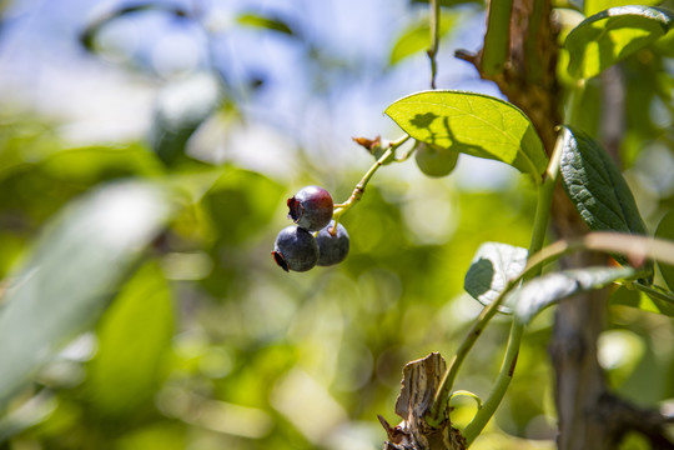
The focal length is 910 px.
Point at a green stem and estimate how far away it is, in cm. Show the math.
Position in the image: (516, 325)
Opposite edges: (468, 445), (561, 135)
Span in the image = √((561 − 468)² + (445 − 135)²) = 324 px
Actual span ≈ 8.4 cm
Distance from the camera = focal length × actual span / span in the image = 910 × 8.4 / 324 = 23.6 cm
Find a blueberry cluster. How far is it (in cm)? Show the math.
Position in the image: (311, 233)
Opposite edges: (302, 270), (320, 188)
Span in the image = √((320 − 302)² + (270 − 188)²) = 84 px
Actual span ≈ 2.4 cm
Distance from the camera = focal length × actual span / span in the image = 910 × 2.4 / 84 = 26.0 cm
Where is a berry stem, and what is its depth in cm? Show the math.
Position in the image: (366, 179)
Opposite edges: (335, 228), (405, 135)
Span in the image = √((405 − 335)² + (228 − 135)²) = 116 px
Actual span ≈ 3.2 cm
Distance from the camera = focal length × actual span / span in the image = 910 × 3.2 / 116 = 25.1 cm
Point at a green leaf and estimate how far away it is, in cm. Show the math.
Position in the image: (472, 128)
Opposite edges: (391, 104), (544, 151)
Span in the image = √((544 − 391)² + (151 − 104)²) = 160 px
Actual span ≈ 4.3 cm
Distance from the camera = focal length × actual span / span in the image = 910 × 4.3 / 160 = 24.5 cm
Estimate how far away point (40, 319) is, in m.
0.337
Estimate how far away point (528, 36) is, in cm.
27.8
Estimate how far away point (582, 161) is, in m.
0.234
